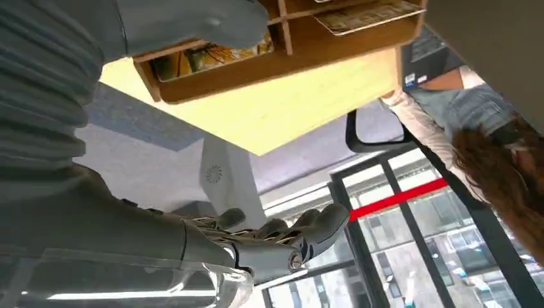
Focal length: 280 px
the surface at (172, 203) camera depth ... 3.270 m
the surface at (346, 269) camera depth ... 3.461 m
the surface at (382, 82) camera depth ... 0.531 m
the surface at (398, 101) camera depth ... 0.850 m
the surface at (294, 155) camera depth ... 2.974 m
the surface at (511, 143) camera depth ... 0.703 m
